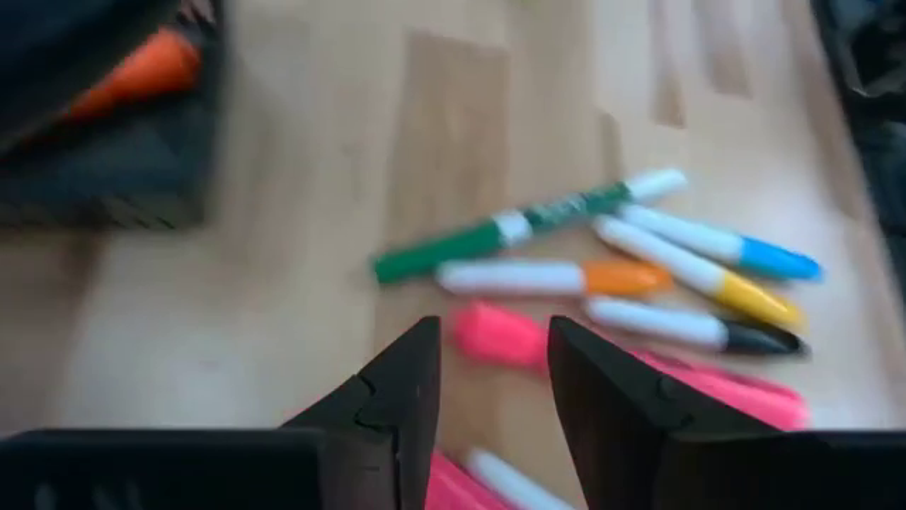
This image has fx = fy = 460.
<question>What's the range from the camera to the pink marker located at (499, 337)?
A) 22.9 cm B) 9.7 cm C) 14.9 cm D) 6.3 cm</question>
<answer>C)</answer>
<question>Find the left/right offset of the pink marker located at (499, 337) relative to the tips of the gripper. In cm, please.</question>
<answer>Right: 0.4 cm</answer>
